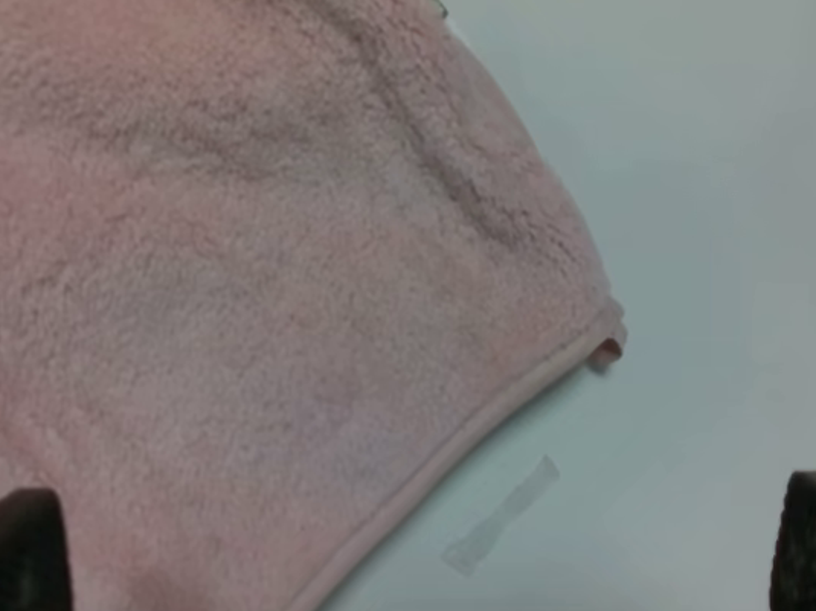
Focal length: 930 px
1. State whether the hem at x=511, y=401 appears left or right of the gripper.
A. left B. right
B. right
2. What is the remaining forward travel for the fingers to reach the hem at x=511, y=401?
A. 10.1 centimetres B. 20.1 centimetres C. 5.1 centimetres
A. 10.1 centimetres
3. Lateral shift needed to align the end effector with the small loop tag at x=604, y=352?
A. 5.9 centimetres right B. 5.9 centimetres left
A. 5.9 centimetres right
